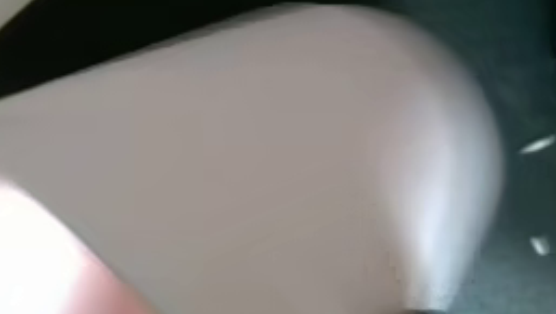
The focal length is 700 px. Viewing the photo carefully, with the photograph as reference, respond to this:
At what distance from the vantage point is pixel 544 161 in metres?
0.18

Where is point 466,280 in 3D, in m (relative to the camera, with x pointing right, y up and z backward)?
(0.052, -0.034, -0.190)

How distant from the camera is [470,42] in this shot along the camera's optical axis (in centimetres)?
16.7

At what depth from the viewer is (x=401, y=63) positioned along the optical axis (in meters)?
0.16

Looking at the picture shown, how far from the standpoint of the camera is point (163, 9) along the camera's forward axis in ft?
0.49

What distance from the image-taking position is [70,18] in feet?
0.48

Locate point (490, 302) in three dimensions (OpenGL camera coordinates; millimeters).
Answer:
(60, -40, -194)

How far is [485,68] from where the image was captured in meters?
0.17

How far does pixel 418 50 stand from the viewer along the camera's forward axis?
6.44 inches

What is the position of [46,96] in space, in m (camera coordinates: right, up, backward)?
(-0.046, 0.012, -0.144)

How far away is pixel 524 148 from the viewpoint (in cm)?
18.0

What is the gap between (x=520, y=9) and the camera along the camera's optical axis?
6.56 inches
